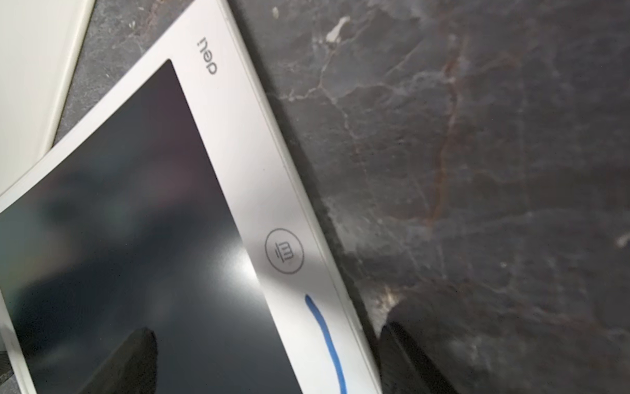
Camera-wise, the spot at (290, 175) or the spot at (80, 314), which is closer?
spot at (290, 175)
Between the spot at (17, 55) and the spot at (459, 189), what's the distance in centimetres?
20.6
What distance separates the spot at (24, 20) from the spot at (80, 314) in centimetres?
14.2
What's the depth to the spot at (24, 20) in centimetres?
14.4
Kindly provide the distance between the spot at (388, 33) and the spot at (432, 326). Measure in centimetres.
7.0
Estimate the camera's range to the spot at (17, 55). Measure in centimetres.
15.3
What's the depth of the spot at (459, 189) in this frame in centimetres?
8.7
Checking: how far is the spot at (388, 33) from my camera right now in centimetres?
8.4
